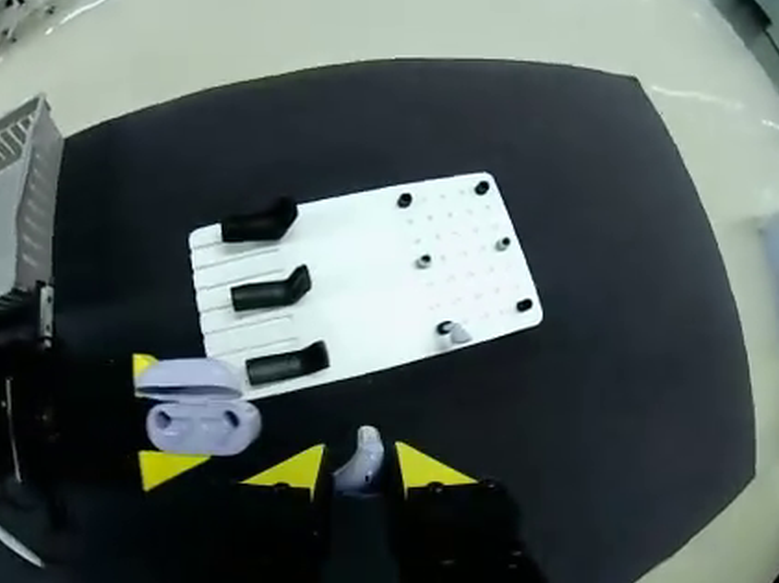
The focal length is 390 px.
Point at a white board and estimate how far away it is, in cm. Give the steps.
Position in the image: (377, 307)
Edge pixels: (342, 195), (383, 369)
Size in the image = sqrt((383 - 342)^2 + (369 - 195)^2) = 179 px
Real size: about 16.0 cm
Distance from the camera = focal length * real size / size in the image = 390 * 16.0 / 179 = 34.9 cm
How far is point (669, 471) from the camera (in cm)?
32.0
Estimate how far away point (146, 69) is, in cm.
37.3
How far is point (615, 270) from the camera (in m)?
0.36
